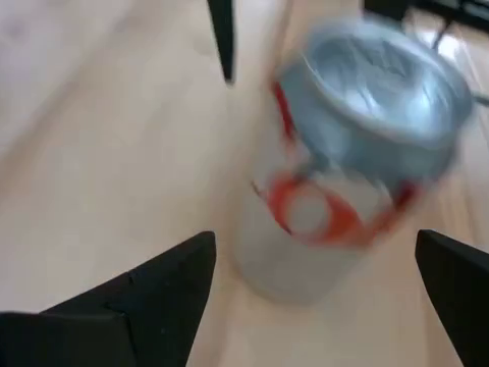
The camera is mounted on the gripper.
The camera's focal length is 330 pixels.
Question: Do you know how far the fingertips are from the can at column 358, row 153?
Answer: About 0.032 m.

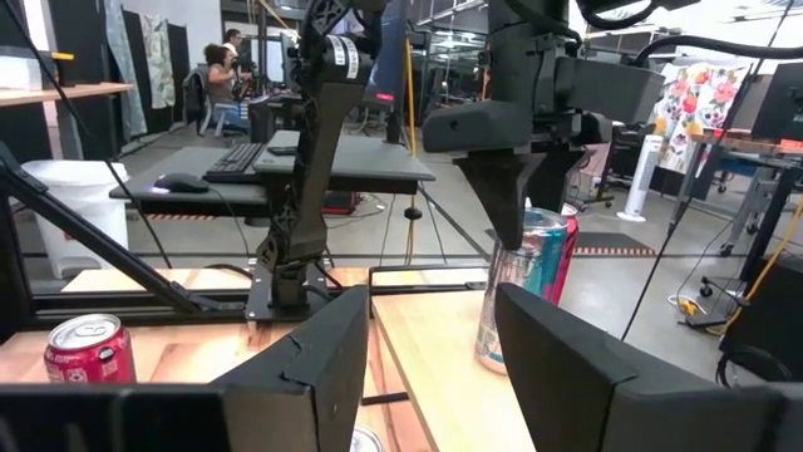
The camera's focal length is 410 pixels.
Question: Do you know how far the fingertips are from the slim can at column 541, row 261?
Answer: About 0.228 m.

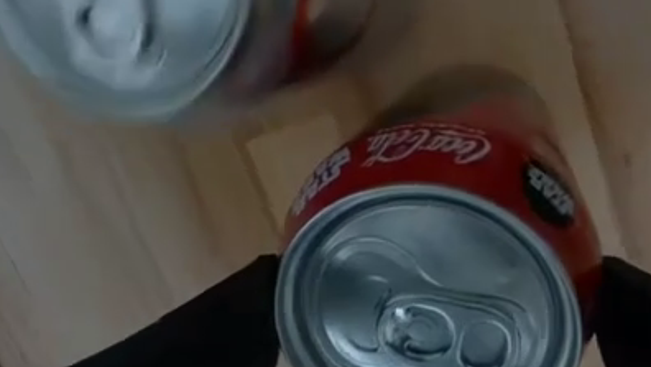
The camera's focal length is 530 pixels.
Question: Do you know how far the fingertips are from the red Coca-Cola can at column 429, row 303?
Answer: About 0.020 m.

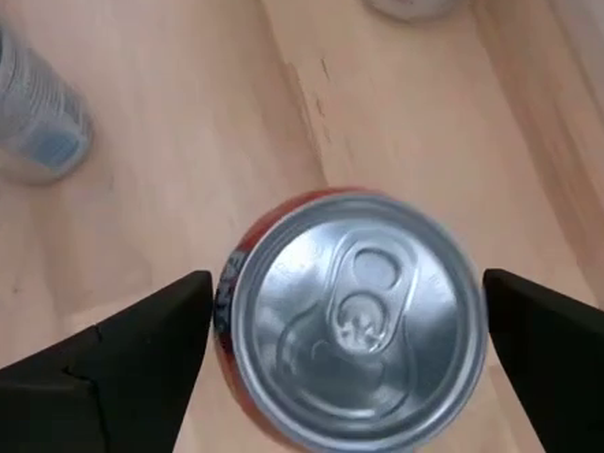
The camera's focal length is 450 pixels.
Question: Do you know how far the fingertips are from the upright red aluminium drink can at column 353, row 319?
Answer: About 0.020 m.

